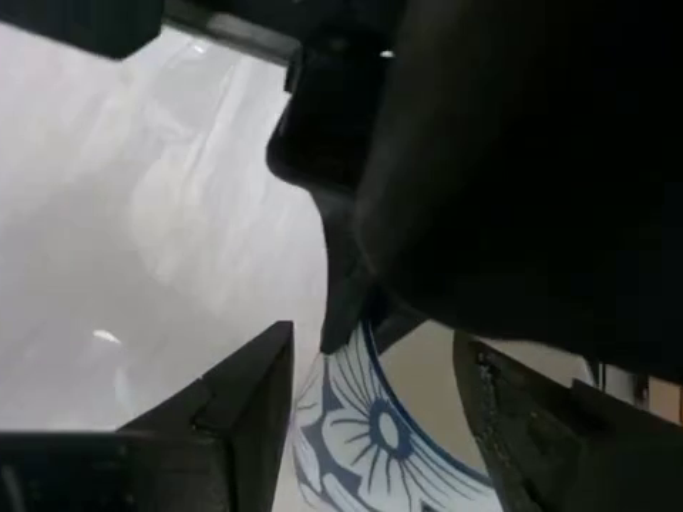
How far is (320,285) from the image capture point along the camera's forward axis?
0.284m

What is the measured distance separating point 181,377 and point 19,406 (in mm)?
68

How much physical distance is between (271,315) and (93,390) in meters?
0.096

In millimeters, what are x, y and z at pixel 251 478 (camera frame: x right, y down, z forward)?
(-14, 35, 71)

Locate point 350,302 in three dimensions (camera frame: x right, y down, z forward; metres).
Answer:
(0.002, 0.012, 0.124)

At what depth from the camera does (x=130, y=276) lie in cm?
21.7

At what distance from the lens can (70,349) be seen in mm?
197

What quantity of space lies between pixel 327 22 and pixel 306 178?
0.098 ft

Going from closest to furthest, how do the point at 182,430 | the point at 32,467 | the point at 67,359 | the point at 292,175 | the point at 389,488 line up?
the point at 32,467 → the point at 182,430 → the point at 292,175 → the point at 389,488 → the point at 67,359

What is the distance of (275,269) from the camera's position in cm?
26.6

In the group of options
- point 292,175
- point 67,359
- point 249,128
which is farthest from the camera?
point 249,128

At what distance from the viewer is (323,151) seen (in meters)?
0.087

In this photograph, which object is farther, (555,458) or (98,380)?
(98,380)

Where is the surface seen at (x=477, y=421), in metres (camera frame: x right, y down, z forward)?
(0.027, 0.033, 0.093)

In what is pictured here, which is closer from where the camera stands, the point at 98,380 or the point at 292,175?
the point at 292,175

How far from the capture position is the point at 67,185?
0.207 metres

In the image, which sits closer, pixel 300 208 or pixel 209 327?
pixel 209 327

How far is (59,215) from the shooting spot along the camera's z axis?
20.3cm

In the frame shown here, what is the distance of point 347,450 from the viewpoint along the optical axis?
5.65 inches

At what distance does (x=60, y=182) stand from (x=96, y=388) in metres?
0.095

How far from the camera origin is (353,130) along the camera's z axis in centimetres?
8.6

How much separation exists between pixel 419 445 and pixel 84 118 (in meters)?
0.209

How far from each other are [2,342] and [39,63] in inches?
5.06
